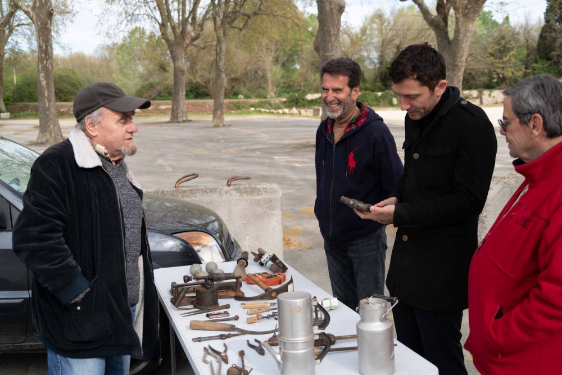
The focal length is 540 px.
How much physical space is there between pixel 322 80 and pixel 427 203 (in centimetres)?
136

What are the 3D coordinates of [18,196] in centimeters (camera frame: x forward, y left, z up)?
(392, 191, -7)

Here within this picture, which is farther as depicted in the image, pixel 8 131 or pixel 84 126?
pixel 8 131

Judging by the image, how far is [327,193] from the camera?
3.59m

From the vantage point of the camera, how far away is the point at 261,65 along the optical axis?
64.9 metres

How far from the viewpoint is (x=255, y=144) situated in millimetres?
21000

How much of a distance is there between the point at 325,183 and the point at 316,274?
2.98 metres

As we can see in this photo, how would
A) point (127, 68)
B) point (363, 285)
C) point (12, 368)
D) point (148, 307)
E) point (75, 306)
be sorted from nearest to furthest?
point (75, 306), point (148, 307), point (363, 285), point (12, 368), point (127, 68)

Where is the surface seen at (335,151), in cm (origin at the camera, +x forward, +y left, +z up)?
(358, -36, 24)

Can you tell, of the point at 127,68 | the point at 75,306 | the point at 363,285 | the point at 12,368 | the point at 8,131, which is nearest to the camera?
the point at 75,306

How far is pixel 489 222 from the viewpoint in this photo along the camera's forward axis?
624cm

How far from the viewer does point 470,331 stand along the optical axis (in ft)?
7.34

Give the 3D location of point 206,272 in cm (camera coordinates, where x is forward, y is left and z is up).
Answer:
(316, 44, -50)

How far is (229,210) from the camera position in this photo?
20.1 ft

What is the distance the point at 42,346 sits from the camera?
3818mm

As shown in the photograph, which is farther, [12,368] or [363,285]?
[12,368]

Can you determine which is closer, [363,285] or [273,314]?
[273,314]

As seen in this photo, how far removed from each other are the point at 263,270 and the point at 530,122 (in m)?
1.99

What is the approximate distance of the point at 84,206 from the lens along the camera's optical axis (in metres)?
2.42

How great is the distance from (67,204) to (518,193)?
194cm

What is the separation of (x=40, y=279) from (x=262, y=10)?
2879 centimetres

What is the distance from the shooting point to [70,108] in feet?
164

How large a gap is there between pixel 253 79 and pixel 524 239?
65400mm
